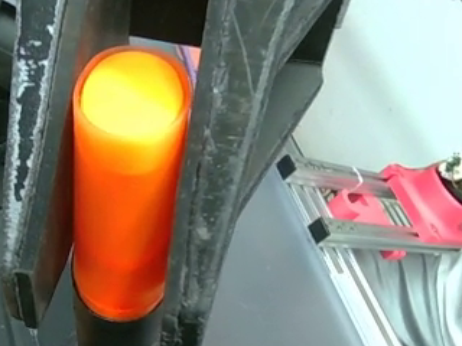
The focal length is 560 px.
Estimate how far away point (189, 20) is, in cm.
12.0
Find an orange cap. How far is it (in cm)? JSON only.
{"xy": [133, 95], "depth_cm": 6.7}
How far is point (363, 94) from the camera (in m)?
2.501
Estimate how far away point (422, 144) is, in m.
2.287
